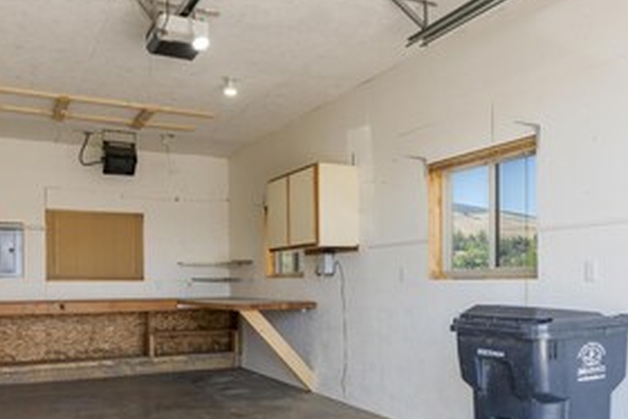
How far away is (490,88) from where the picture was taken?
4533 mm

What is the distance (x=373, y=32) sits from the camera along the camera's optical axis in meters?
5.02

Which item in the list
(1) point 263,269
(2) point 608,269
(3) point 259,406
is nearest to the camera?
(2) point 608,269

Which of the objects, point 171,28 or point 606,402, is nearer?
point 606,402

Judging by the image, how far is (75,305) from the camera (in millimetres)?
8092

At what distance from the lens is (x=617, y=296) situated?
3433 millimetres

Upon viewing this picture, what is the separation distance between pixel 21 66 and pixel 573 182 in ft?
15.1

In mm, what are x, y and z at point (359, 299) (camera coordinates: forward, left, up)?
(6066, -437, -843)

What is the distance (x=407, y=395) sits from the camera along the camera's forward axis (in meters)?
5.26

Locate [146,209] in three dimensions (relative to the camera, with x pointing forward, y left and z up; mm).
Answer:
(9395, 2239, -49)

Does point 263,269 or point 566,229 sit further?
point 263,269

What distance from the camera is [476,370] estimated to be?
3.28m

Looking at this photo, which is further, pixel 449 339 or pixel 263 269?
pixel 263 269

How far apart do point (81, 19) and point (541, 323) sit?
3.74 m

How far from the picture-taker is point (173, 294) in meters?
9.43

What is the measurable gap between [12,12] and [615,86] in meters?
3.90

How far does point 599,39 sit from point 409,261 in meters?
2.29

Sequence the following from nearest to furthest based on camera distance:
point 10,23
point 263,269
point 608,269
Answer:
point 608,269, point 10,23, point 263,269

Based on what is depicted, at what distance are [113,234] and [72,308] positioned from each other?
4.71 feet

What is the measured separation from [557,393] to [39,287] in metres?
7.46

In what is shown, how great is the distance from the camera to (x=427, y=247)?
16.7 feet

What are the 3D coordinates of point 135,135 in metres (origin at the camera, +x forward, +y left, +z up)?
(8.68, 2.17, 0.87)

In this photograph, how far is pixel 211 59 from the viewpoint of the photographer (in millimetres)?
5692
